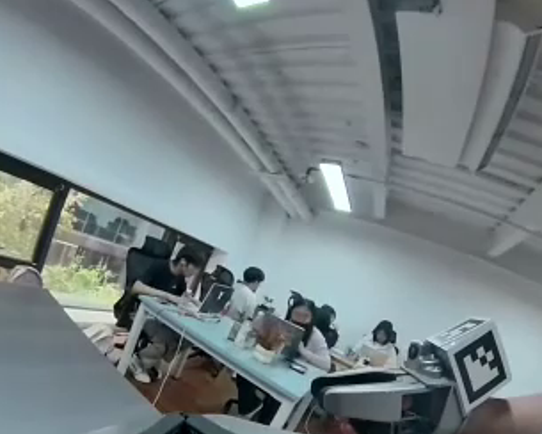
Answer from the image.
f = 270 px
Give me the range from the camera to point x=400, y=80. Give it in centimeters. 222.6 cm
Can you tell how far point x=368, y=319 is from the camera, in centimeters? 387.5 cm
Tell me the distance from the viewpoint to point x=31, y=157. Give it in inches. 60.0 in
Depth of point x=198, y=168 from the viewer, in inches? 129.2 in
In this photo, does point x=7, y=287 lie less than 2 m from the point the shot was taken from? Yes
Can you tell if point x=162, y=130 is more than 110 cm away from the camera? Yes
